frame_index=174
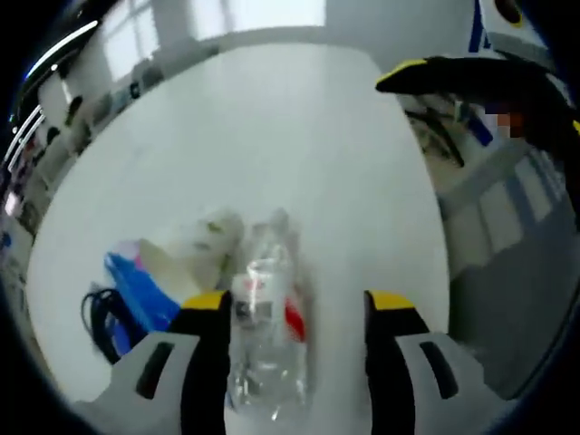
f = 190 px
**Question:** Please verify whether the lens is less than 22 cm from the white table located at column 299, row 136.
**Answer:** Nope

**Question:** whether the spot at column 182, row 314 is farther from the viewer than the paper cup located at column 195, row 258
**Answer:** Nope

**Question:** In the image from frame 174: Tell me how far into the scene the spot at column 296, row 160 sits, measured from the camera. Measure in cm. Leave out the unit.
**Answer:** 25.7

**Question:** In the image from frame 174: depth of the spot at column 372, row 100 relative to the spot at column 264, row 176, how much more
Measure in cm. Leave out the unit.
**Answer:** 15.0

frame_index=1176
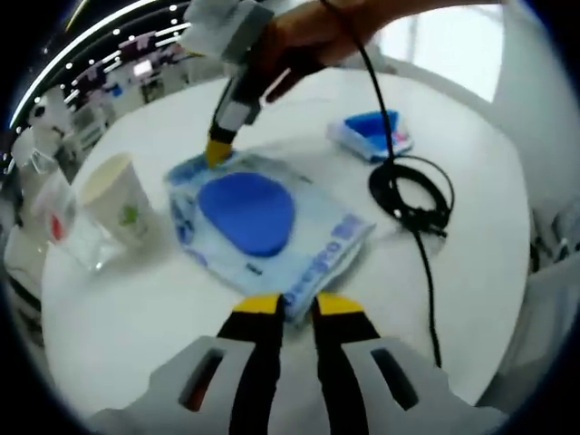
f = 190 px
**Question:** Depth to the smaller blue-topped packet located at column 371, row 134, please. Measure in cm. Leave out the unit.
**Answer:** 26.2

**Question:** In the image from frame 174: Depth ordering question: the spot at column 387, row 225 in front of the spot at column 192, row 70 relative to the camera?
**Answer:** Yep

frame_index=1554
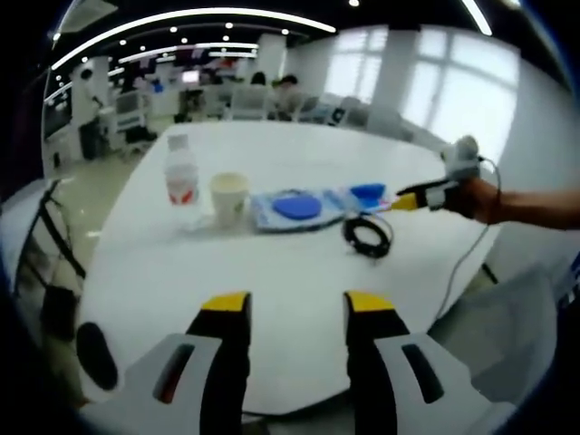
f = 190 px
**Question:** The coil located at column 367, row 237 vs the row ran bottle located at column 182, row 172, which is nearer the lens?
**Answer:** row ran bottle

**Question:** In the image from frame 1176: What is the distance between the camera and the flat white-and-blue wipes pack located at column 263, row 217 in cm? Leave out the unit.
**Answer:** 16.2

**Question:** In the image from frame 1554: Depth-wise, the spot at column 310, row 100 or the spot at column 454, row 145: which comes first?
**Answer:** spot at column 454, row 145

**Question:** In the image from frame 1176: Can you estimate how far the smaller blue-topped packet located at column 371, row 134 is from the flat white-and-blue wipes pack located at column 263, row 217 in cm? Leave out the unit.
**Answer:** 21.5

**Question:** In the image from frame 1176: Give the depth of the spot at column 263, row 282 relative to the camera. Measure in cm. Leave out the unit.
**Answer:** 12.8

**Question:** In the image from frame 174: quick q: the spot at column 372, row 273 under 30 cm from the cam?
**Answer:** Yep

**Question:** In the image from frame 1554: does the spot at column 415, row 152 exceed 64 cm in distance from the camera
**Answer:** Yep

